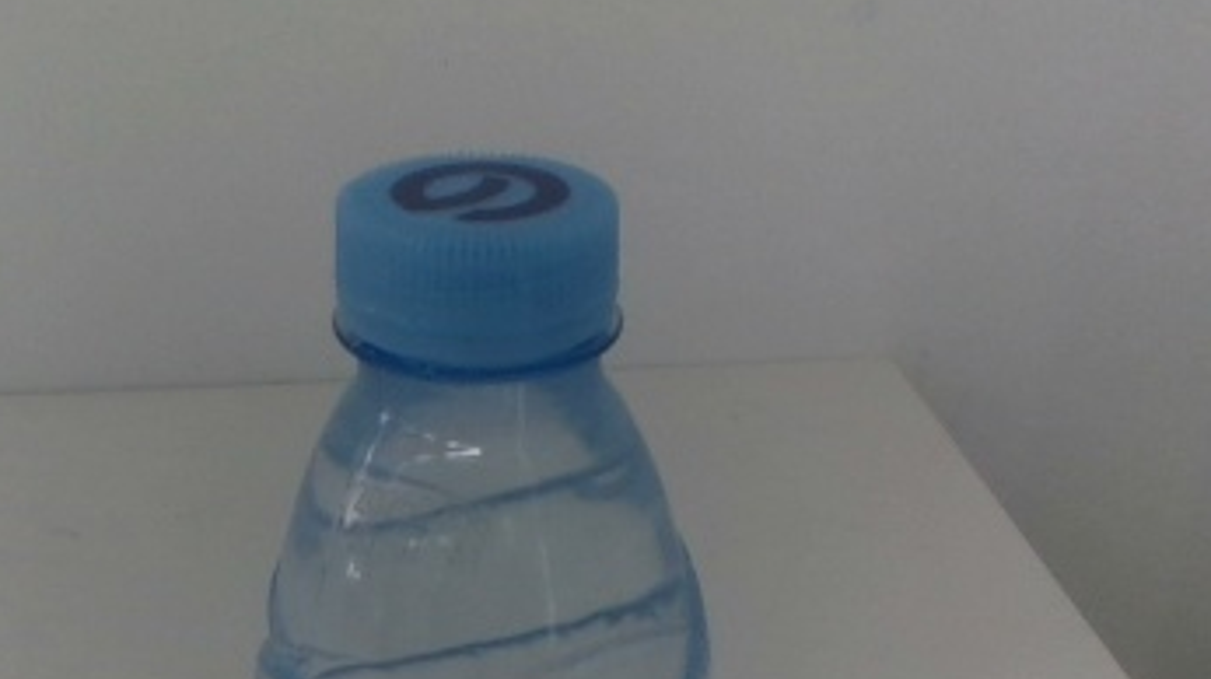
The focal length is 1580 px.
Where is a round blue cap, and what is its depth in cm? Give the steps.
Pixel: (474, 236)
Opposite edges: (337, 264), (614, 264)
Size in the image = 614 − 337 = 277 px
Real size ≈ 2.9 cm
Distance = focal length × real size / size in the image = 1580 × 2.9 / 277 = 16.5 cm
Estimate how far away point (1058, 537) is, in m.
0.605
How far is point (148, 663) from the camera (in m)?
0.397
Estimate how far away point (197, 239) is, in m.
0.513
